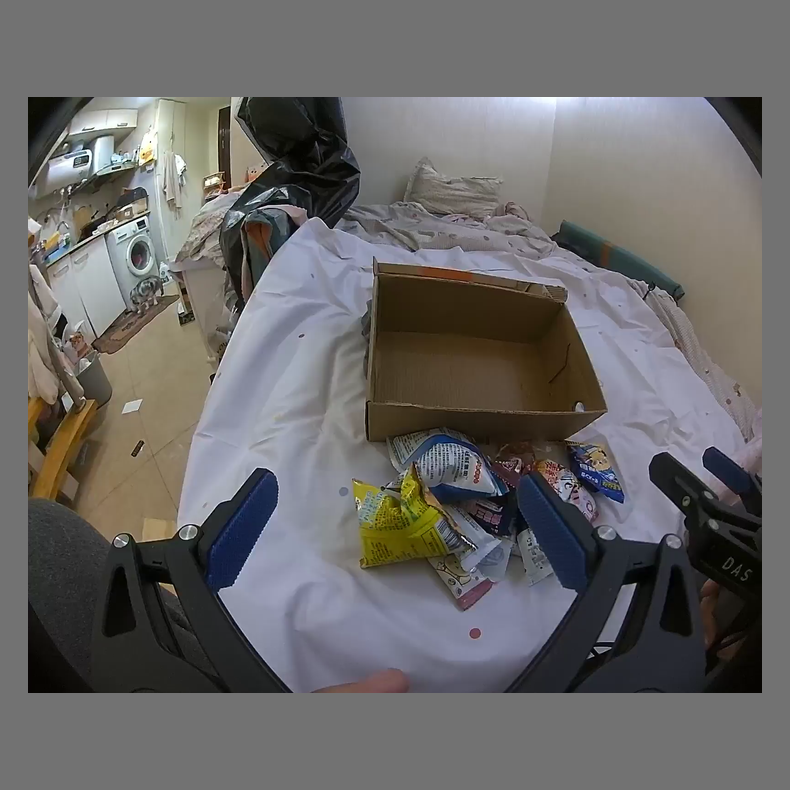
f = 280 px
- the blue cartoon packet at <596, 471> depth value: 25.9 centimeters
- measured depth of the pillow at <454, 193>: 132.1 centimeters
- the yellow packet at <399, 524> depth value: 18.9 centimeters
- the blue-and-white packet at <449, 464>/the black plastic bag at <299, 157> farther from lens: the black plastic bag
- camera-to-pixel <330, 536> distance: 23.6 centimeters
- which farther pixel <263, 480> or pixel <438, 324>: pixel <438, 324>
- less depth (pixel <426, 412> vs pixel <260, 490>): pixel <260, 490>
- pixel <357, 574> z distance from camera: 21.1 centimeters
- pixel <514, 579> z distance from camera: 20.6 centimeters
